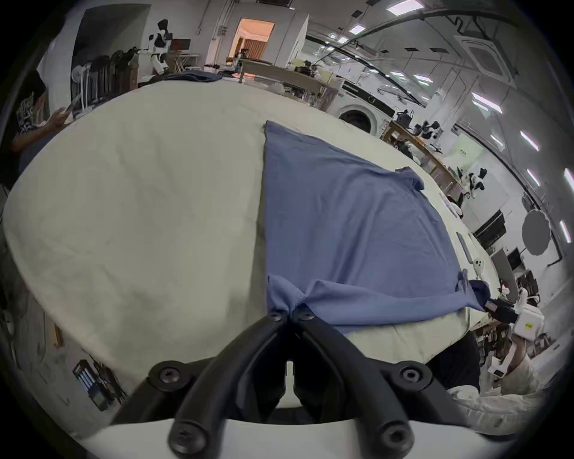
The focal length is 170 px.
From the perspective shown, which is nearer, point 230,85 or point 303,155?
point 303,155

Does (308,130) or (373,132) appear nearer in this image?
(308,130)

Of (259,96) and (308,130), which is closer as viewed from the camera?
(308,130)

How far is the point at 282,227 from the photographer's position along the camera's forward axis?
8.09 inches

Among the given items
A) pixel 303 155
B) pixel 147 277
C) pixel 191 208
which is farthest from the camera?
pixel 303 155

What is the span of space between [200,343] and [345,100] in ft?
5.64

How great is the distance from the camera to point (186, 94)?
0.39 metres

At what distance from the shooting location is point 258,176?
0.24m

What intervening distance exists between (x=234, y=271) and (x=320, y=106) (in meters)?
1.85

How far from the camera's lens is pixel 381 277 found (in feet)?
0.75

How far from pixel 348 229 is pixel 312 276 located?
0.11 meters

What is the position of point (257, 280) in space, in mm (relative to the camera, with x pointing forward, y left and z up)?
(160, 29, -50)

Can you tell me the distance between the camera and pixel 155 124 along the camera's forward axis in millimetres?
239

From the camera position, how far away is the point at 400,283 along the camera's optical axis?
236mm

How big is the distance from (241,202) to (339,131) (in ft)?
2.05

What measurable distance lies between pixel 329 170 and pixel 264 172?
14.8 centimetres

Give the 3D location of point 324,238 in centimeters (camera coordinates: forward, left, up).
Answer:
(22.3, -5.0, -1.2)

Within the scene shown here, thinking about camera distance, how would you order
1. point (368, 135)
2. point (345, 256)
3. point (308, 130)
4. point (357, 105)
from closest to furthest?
point (345, 256) < point (308, 130) < point (368, 135) < point (357, 105)

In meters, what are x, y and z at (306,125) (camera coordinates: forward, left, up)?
(0.488, -0.064, 0.337)

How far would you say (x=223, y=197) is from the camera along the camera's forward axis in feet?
0.65

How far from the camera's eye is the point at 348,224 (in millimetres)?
257

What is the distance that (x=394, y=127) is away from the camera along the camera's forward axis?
1.30m

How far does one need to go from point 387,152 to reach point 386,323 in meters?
0.93
